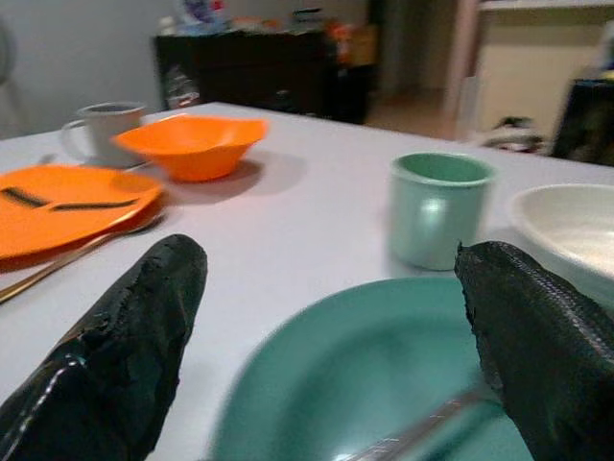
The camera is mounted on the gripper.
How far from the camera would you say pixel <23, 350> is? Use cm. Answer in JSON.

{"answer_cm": 24.7}

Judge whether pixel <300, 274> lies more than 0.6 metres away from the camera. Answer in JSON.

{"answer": false}

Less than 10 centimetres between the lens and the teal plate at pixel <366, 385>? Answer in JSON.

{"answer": false}

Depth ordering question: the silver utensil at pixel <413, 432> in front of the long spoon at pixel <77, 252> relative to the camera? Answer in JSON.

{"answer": true}

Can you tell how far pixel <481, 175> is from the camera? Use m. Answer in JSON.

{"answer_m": 0.308}

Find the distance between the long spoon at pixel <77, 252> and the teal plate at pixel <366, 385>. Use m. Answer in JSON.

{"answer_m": 0.277}

